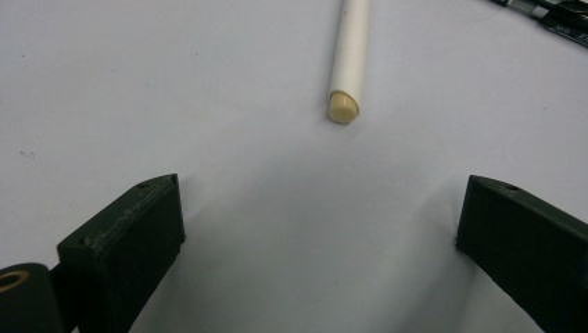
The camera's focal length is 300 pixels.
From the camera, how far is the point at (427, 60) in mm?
135
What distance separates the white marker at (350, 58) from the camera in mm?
124
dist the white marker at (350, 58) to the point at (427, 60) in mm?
39
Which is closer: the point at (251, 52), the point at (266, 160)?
point at (266, 160)
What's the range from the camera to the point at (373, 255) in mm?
100
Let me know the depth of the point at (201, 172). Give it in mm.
112
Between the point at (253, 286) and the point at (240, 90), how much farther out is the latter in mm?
32
